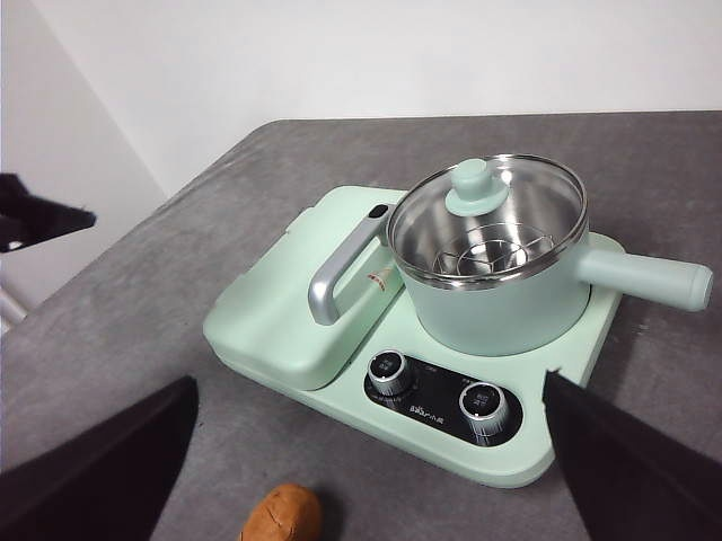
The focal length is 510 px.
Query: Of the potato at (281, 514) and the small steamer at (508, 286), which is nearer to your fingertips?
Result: the small steamer
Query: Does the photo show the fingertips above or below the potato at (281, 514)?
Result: above
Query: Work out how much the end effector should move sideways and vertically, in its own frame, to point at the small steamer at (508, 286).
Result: right by 9.7 cm, down by 7.0 cm
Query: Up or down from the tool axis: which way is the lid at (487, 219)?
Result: down
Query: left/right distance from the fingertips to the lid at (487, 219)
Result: right by 9.2 cm
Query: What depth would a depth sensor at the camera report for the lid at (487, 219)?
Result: around 39.7 cm
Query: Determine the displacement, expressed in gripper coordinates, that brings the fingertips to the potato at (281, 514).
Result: left by 6.6 cm, down by 23.5 cm, forward by 18.3 cm
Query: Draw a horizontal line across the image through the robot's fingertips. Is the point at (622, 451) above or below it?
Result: below
